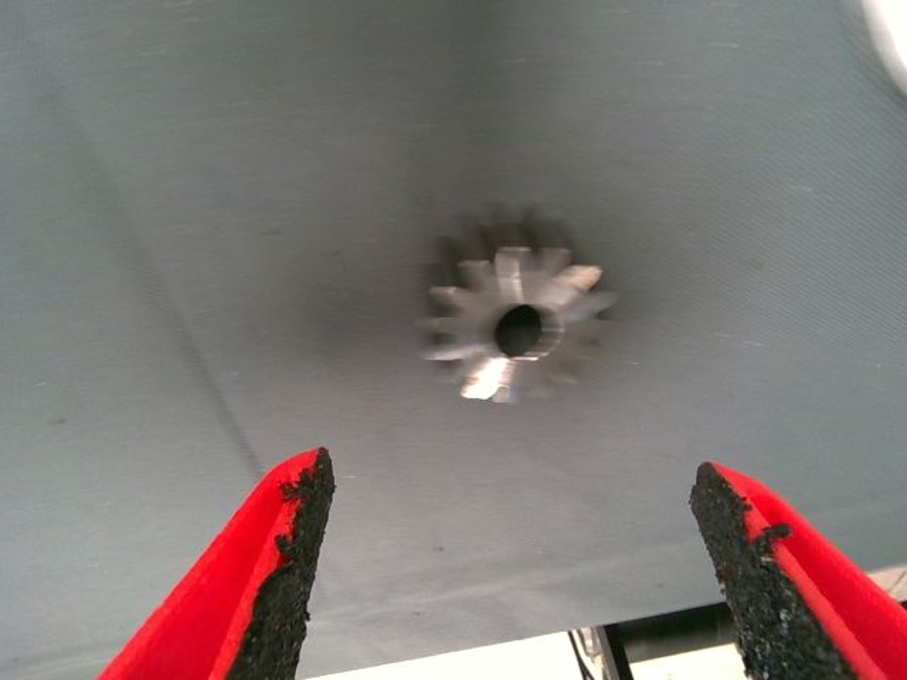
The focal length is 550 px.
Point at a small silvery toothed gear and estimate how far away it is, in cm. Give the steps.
Pixel: (517, 325)
Edge pixels: (453, 375), (572, 256)
Size in the image = √((572 − 453)² + (375 − 256)²) = 168 px
Physical size ≈ 4.5 cm
Depth = focal length × physical size ÷ size in the image = 550 × 4.5 ÷ 168 = 14.7 cm
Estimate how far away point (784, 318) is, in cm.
16.0
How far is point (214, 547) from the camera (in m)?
0.070
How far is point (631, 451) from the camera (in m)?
0.186
